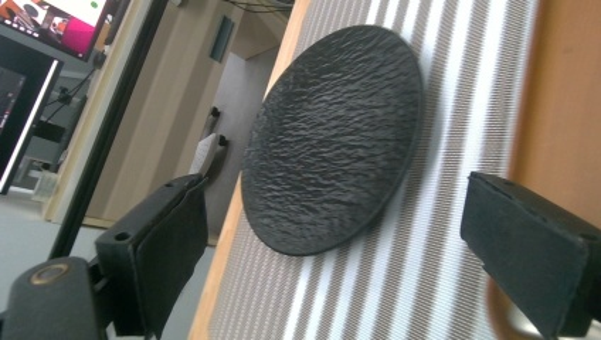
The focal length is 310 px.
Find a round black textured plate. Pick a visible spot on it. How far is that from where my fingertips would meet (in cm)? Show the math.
Where the fingertips would meet: pixel (329, 187), depth ≈ 11.2 cm
Round black textured plate: pixel (332, 145), depth ≈ 26.4 cm
Forward = object depth - fingertip depth = 26.4 - 11.2 = 15.2 cm
Right of the fingertips ≈ 1.7 cm
Down from the fingertips ≈ -2.7 cm
Distance = √(forward² + right² + down²) = √(15.2² + 1.7² + (-2.7)²) = 15.5 cm
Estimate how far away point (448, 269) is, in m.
0.173
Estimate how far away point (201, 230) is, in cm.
9.1
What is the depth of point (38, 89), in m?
1.264
